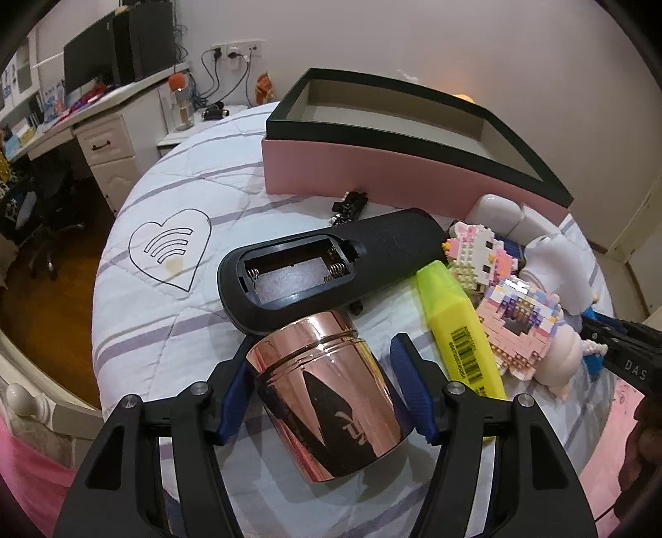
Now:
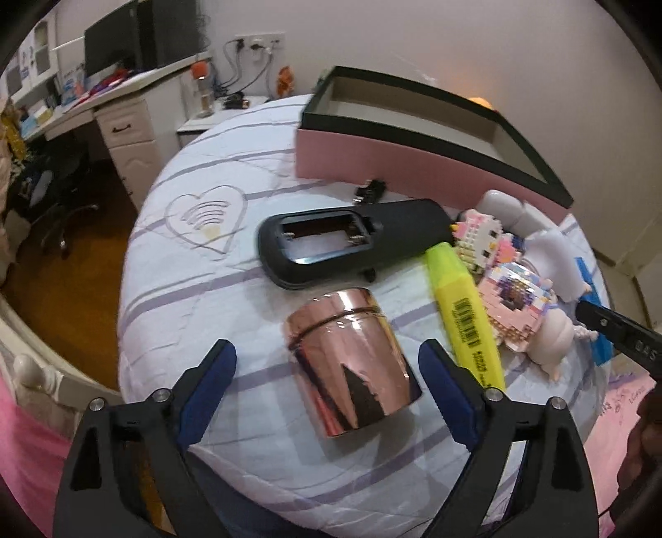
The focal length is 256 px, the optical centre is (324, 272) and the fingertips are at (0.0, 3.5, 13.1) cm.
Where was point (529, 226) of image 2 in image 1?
[528, 231]
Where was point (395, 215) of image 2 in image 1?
[380, 234]
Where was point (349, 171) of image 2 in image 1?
[326, 182]
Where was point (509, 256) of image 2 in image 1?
[507, 266]
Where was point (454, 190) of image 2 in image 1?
[444, 196]
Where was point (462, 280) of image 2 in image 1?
[459, 305]
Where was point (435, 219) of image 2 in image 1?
[425, 234]
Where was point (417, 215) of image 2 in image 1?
[404, 231]
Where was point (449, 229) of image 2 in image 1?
[441, 248]
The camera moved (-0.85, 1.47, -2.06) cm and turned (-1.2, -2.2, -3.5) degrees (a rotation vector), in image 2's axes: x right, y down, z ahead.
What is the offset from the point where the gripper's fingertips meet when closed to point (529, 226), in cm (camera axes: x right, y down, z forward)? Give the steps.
Match in image 1: (528, 231)
Lens distortion: too large to triangulate
Depth by eye ≈ 17.0 cm
Right of the camera ≈ 18.2 cm
Down from the camera ≈ -4.1 cm
From the fingertips = (right, down, depth) - fingertips = (18.2, -4.1, 17.0) - (0.0, 3.5, 13.1) = (18.2, -7.6, 3.9) cm
Between the fingers? no
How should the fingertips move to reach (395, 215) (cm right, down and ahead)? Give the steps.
Match in image 1: (380, 234)
Lens distortion: too large to triangulate
Depth by eye ≈ 15.9 cm
Right of the camera ≈ 4.6 cm
Down from the camera ≈ -3.7 cm
From the fingertips = (right, down, depth) - fingertips = (4.6, -3.7, 15.9) - (0.0, 3.5, 13.1) = (4.6, -7.2, 2.8) cm
Between the fingers? no
